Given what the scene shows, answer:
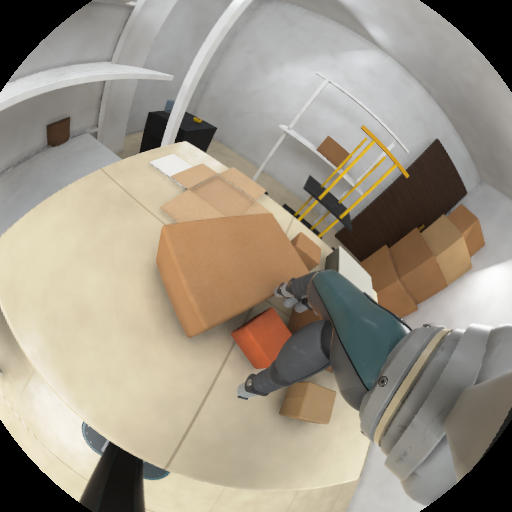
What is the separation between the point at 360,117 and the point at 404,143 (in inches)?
27.59

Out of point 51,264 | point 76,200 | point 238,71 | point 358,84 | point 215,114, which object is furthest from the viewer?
point 215,114

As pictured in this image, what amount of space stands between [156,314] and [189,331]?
0.058 m

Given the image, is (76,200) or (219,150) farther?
(219,150)

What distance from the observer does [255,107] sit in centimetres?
201.4

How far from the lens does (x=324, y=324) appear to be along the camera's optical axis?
0.303 ft

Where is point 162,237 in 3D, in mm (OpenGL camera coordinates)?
(-106, 21, -189)

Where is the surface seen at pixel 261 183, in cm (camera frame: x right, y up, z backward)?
(7.4, 98.0, -234.1)

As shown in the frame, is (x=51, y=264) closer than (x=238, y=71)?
Yes

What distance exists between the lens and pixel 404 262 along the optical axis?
5.314 ft

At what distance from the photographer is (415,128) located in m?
1.323

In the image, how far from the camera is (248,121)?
86.06 inches

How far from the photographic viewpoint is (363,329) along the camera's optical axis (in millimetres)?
65

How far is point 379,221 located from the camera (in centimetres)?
217.4

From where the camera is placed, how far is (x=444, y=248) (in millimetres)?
1170

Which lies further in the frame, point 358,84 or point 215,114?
point 215,114

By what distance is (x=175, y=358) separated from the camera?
0.194m

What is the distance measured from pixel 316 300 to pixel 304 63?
2898mm

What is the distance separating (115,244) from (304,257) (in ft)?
1.189

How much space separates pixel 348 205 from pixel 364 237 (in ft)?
1.774

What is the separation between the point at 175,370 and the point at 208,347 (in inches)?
2.27

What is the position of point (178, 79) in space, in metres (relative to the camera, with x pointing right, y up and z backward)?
(-1.017, 2.317, -1.440)

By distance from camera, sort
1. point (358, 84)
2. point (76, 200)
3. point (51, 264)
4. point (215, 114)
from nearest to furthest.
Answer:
point (51, 264), point (76, 200), point (358, 84), point (215, 114)
